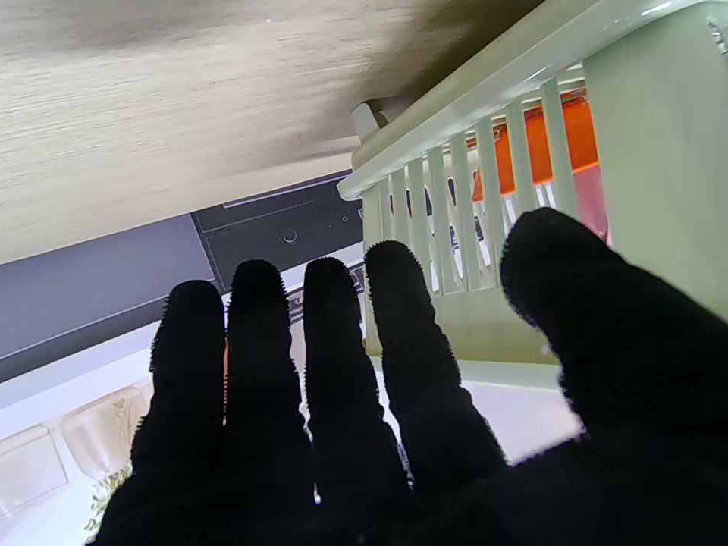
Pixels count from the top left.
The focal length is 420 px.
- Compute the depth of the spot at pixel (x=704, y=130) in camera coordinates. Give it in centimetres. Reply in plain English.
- From where the picture was taken, the spot at pixel (x=704, y=130) is about 15.6 cm away.
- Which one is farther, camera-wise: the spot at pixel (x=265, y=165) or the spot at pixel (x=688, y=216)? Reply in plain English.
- Depth comparison of the spot at pixel (x=265, y=165) and the spot at pixel (x=688, y=216): the farther is the spot at pixel (x=265, y=165).
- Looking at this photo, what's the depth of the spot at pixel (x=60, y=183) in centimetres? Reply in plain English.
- The photo places the spot at pixel (x=60, y=183) at a depth of 25.5 cm.
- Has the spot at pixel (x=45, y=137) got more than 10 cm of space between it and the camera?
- Yes.
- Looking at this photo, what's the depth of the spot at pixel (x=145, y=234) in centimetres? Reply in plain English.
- The camera is separated from the spot at pixel (x=145, y=234) by 46.5 cm.
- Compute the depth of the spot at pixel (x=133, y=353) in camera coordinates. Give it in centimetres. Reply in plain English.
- The distance from the camera to the spot at pixel (x=133, y=353) is 44.6 cm.
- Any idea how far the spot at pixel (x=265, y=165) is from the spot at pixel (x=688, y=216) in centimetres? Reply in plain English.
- The spot at pixel (x=688, y=216) lies at a distance from the spot at pixel (x=265, y=165) of about 32.1 cm.
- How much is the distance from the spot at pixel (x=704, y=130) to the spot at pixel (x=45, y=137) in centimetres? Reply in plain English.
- A string stretched from the spot at pixel (x=704, y=130) to the spot at pixel (x=45, y=137) would measure 28.9 cm.
